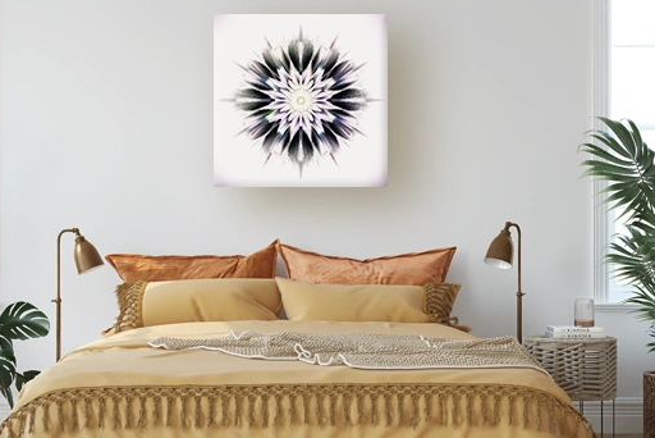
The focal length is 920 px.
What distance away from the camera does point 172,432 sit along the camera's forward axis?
2.99m

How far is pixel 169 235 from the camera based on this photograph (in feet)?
17.0

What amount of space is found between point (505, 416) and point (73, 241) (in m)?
3.01

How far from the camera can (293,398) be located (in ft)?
9.98

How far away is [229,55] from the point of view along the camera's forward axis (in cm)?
510

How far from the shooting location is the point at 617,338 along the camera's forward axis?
5321 millimetres

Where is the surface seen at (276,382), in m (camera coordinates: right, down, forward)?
(-0.17, 0.55, 3.08)

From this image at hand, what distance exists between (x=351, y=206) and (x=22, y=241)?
1883mm

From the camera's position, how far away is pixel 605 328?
5349 mm

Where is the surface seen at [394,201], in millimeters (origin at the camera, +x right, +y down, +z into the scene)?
(383, -99, 5271)

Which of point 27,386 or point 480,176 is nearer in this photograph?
point 27,386

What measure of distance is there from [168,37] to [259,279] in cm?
152

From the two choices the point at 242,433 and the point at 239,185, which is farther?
the point at 239,185

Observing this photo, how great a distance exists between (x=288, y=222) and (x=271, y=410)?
2.28 m

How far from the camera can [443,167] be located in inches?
208

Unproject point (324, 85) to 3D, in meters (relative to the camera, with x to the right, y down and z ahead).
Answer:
(-0.02, -0.75, 5.15)

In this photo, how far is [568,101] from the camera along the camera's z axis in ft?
17.4

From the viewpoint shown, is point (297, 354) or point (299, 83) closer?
point (297, 354)

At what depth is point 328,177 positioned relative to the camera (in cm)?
514

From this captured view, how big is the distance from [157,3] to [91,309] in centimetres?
179

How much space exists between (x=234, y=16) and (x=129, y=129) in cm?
88
